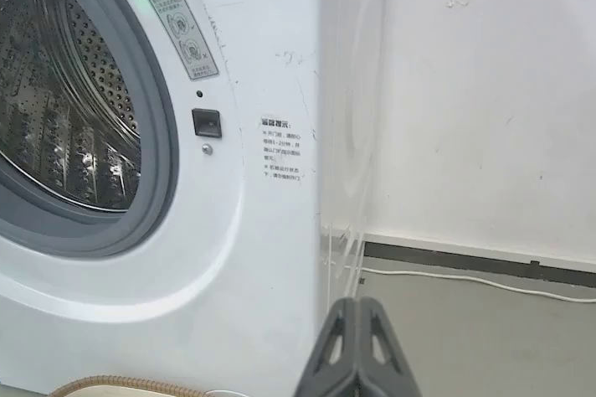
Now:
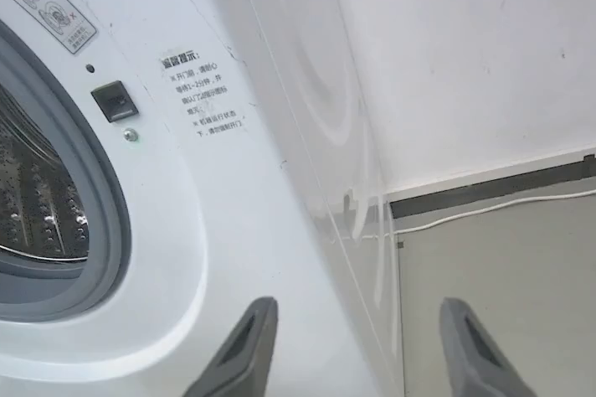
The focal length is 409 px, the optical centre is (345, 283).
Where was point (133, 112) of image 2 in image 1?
[217, 135]
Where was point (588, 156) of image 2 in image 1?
[534, 261]
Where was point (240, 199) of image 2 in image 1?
[273, 226]
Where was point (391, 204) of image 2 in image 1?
[366, 243]
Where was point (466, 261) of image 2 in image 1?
[413, 314]
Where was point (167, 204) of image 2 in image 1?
[210, 205]
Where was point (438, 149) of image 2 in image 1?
[420, 212]
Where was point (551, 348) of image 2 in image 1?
out of view
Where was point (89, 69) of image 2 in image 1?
[199, 94]
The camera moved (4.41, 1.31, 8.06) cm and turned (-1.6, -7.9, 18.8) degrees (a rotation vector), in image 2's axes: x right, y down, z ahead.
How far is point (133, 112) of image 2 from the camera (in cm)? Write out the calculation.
Same point in image 1: (217, 135)
Lens distortion: small
With the camera's turn undone = (217, 135) rotated by (1.6, 7.9, -18.8) degrees = (234, 167)
Shift in x = 234 - 133 = 101 px
Pixels from centre = 234 - 345 = -111 px
Depth = (focal length * move right - pixels from centre * move ahead) / shift = (409 * 4.41 - (-111) * 8.06) / 101 = (1803.69 - (-894.66)) / 101 = 2698.35 / 101 = 26.7 cm
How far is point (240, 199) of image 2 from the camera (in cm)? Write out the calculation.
Same point in image 1: (273, 226)
Lens distortion: small
With the camera's turn undone = (273, 226) rotated by (1.6, 7.9, -18.8) degrees = (313, 232)
Shift in x = 313 - 240 = 73 px
Pixels from centre = 313 - 345 = -32 px
Depth = (focal length * move right - pixels from centre * move ahead) / shift = (409 * 4.41 - (-32) * 8.06) / 73 = (1803.69 - (-257.92)) / 73 = 2061.61 / 73 = 28.2 cm
